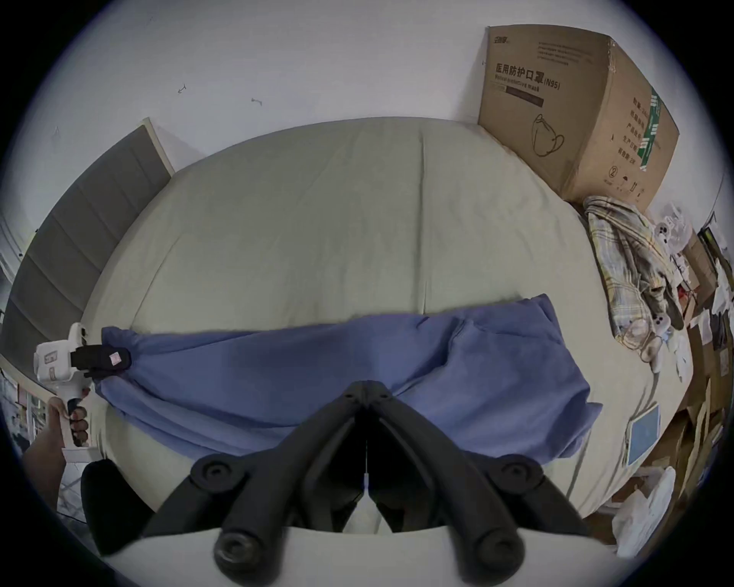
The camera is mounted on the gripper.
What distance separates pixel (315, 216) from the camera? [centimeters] ~32.3 centimeters
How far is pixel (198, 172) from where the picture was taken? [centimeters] ~58.5 centimeters
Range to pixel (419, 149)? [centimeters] ~45.7 centimeters
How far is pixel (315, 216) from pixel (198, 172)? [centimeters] ~71.8 centimeters
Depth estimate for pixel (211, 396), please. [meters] ~0.178 meters
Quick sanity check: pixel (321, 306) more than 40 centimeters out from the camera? Nope
